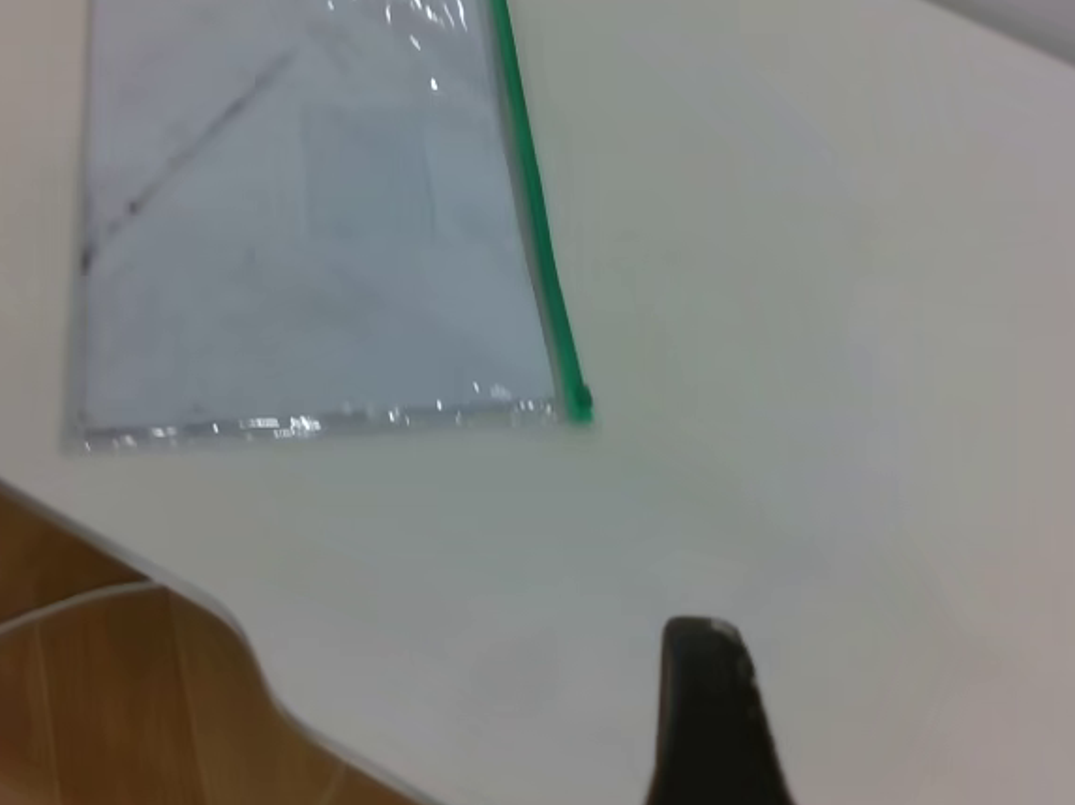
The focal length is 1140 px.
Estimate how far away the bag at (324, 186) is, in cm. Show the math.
Actual size ≈ 23.5 cm
Endpoints: (79, 199), (538, 176)
Apparent size = √((538 − 79)² + (199 − 176)²) = 460 px
Depth = focal length × actual size / apparent size = 1140 × 23.5 / 460 = 58.2 cm
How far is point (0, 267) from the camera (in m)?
0.546
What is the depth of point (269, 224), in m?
0.577
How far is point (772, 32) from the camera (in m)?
0.700
